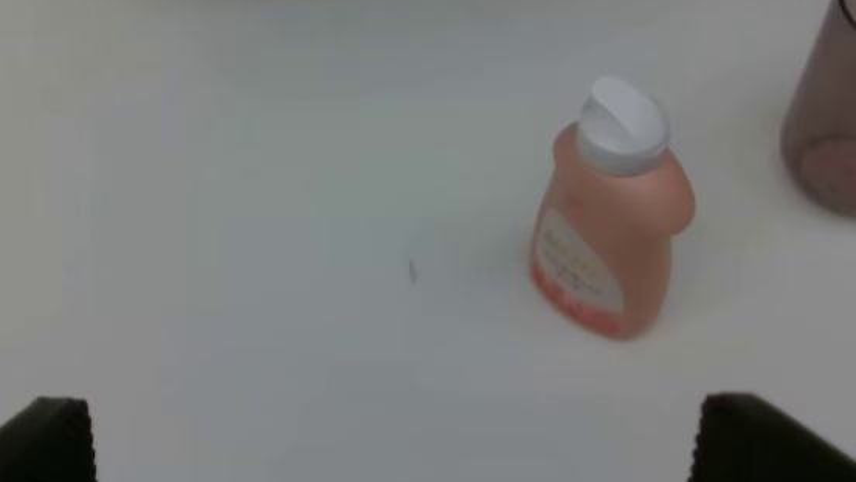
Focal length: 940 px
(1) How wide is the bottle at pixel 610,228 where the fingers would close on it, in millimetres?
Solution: About 47 mm.
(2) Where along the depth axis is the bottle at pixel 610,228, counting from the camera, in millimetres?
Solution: About 317 mm.
